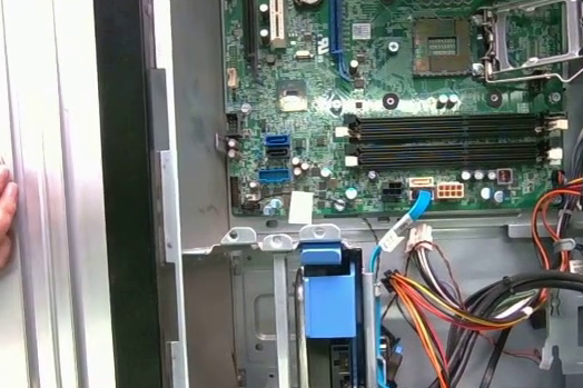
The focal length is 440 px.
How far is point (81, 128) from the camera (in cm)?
34.4
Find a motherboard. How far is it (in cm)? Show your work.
Location: (363, 106)
Endpoints: (225, 100), (562, 100)
Size in pixels = 562 - 225 = 337 px
Physical size ~ 24.6 cm
Depth = focal length * physical size / size in pixels = 440 * 24.6 / 337 = 32.1 cm
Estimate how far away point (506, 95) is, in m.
0.319
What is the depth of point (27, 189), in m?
0.347
